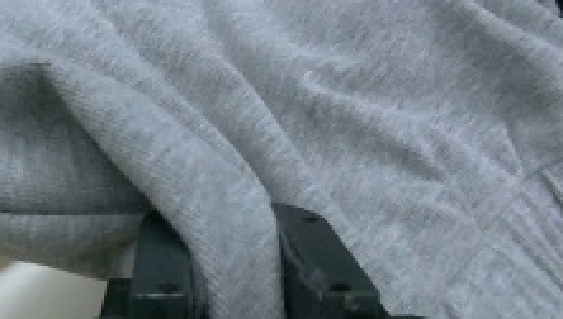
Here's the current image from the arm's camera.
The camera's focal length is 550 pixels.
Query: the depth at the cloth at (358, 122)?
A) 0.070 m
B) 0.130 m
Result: B)
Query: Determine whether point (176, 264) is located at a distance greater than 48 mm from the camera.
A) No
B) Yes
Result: B)
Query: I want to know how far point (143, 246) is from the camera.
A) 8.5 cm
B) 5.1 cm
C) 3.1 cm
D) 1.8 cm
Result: A)
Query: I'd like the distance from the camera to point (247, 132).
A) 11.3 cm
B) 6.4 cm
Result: A)
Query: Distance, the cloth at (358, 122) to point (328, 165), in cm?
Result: 1.2 cm
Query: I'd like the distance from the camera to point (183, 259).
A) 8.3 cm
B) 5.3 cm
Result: A)
